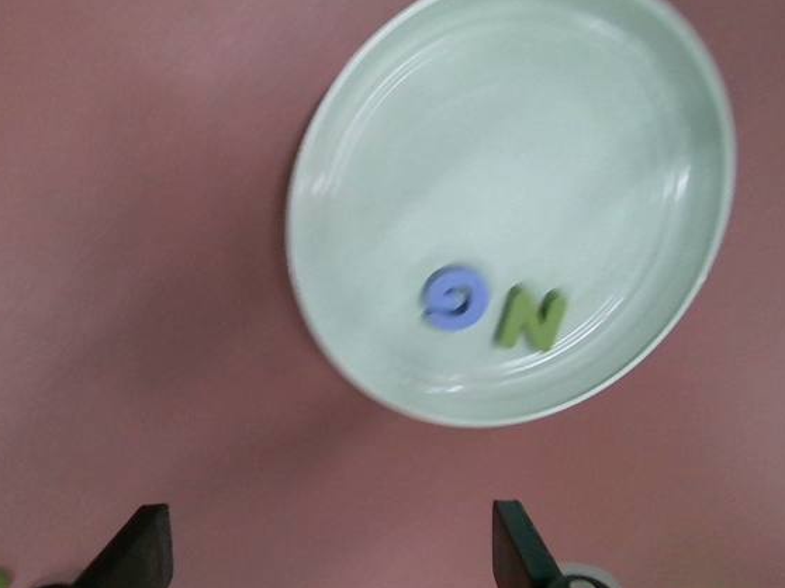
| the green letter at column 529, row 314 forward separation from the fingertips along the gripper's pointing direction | 11.1cm |
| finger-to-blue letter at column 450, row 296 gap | 12.9cm |
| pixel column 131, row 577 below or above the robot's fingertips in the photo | Below |
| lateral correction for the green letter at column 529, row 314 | 9.2cm right |
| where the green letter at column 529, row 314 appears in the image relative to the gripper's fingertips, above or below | Above |
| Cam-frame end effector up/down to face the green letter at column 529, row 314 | Up |
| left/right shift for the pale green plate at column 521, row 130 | 7.9cm right |
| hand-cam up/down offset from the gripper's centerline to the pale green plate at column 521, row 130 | 13.1cm up |
